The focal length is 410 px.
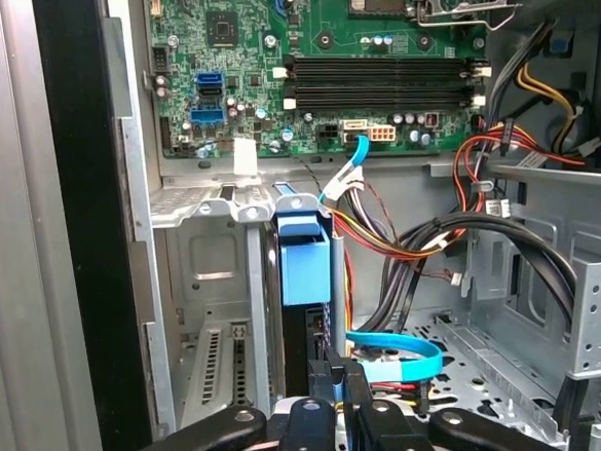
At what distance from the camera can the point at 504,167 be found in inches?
11.34

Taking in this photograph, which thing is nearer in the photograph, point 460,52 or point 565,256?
point 565,256

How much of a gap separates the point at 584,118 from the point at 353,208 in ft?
0.703

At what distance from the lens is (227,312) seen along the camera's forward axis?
33.4cm

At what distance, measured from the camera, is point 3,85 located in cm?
28.3

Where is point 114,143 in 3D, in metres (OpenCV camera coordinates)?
(-0.063, -0.028, 0.138)

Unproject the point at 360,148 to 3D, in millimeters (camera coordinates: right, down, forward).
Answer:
(39, -50, 264)

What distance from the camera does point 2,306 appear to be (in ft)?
1.028

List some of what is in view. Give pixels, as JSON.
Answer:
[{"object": "flat blue cable", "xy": [422, 368]}]

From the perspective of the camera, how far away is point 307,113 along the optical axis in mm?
292

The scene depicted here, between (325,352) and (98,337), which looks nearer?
(98,337)

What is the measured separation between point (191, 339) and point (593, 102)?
39.2cm

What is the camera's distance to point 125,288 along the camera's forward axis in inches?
5.77

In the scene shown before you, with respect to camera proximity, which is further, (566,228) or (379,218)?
(379,218)

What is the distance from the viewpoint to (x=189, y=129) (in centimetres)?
29.0

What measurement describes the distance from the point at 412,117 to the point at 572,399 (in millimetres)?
208

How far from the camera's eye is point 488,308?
32.9 centimetres

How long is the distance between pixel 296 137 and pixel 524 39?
0.202m
